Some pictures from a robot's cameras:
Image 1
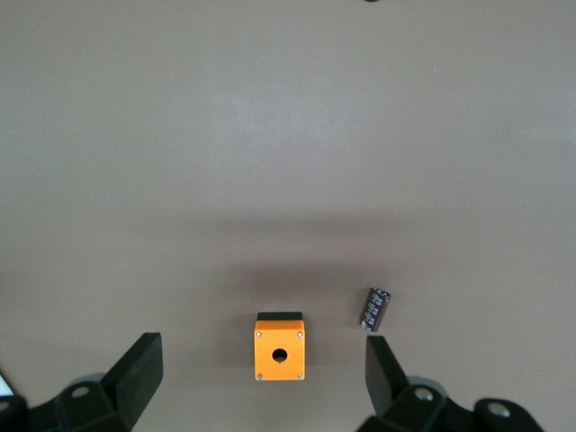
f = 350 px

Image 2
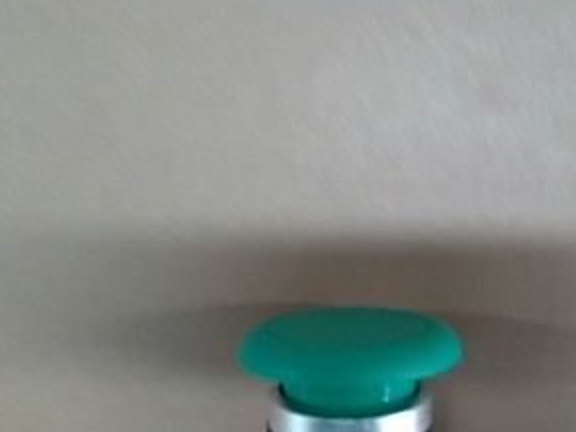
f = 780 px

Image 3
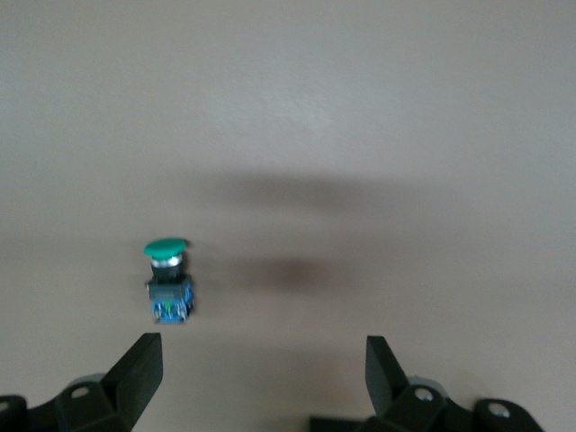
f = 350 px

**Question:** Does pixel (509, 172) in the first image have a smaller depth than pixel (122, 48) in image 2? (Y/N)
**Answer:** N

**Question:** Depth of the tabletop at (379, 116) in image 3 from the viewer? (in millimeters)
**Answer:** 319

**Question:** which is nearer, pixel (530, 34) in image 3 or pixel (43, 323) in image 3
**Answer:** pixel (530, 34) in image 3

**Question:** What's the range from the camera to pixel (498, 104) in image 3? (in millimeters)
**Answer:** 314

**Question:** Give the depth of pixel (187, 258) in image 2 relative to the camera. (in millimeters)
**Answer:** 168

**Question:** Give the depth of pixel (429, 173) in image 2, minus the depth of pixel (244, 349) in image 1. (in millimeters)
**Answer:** -407

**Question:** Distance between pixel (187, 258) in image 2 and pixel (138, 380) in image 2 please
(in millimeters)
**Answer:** 29

